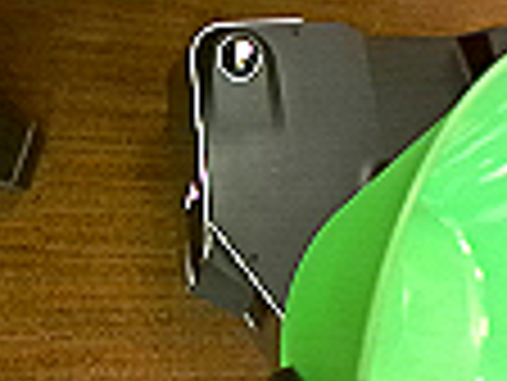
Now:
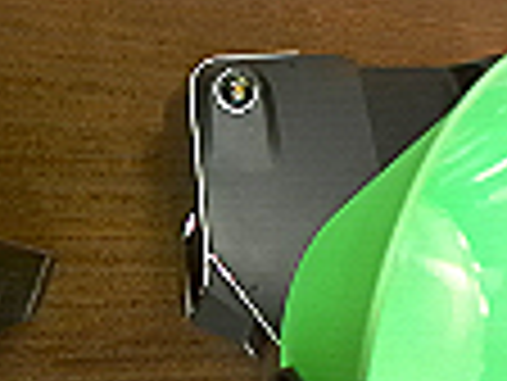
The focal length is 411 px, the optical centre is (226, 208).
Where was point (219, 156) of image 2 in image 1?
[221, 125]
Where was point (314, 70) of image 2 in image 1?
[317, 35]
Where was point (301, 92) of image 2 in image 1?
[303, 58]
